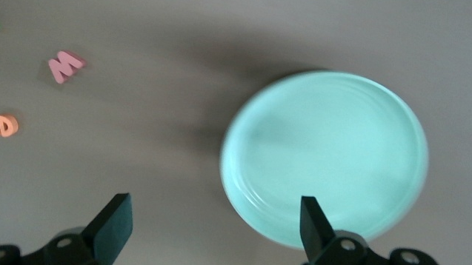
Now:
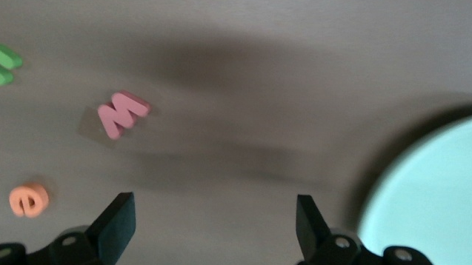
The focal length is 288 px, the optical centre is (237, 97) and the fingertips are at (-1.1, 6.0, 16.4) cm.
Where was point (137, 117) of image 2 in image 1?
[76, 69]
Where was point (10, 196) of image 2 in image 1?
out of view
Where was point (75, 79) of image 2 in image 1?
[33, 40]
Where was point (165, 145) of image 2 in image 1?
[96, 90]
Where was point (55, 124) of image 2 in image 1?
[21, 71]
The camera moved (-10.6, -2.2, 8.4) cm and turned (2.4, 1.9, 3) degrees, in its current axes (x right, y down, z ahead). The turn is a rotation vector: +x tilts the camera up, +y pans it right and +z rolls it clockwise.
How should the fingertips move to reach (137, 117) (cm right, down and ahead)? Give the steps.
Same point in image 1: (76, 69)
Lens distortion: small
Corrected for the turn = (76, 69) rotated by (-2.4, -1.9, -3) degrees = (63, 90)
Shift in x = 63 - 137 = -74 px
Pixels from centre = 63 - 237 = -174 px
Depth = (focal length · move right - pixels from centre · move ahead) / shift = (288 · (-10.6) - (-174) · 8.4) / (-74) = (-3052.8 - (-1461.6)) / (-74) = -1591.2 / (-74) = 21.5 cm
Right of the camera = (x - centre x) · depth / focal length = (137 - 237) · 21.5 / 288 = -7.5 cm
Down from the camera = (y - centre y) · depth / focal length = (117 - 97) · 21.5 / 288 = 1.5 cm
From the fingertips = (right, down, depth) - fingertips = (-7.5, 1.5, 21.5) - (-1.1, 6.0, 16.4) = (-6.4, -4.5, 5.1) cm
Is that point where the fingertips would close? no
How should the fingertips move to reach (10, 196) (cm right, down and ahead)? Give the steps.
Same point in image 1: out of view, so can't triangulate
Depth ≈ 21.7 cm
Right of the camera ≈ -17.4 cm
Down from the camera ≈ 7.6 cm
From the fingertips = (right, down, depth) - fingertips = (-17.4, 7.6, 21.7) - (-1.1, 6.0, 16.4) = (-16.3, 1.6, 5.3) cm
Is that point where the fingertips would close? no
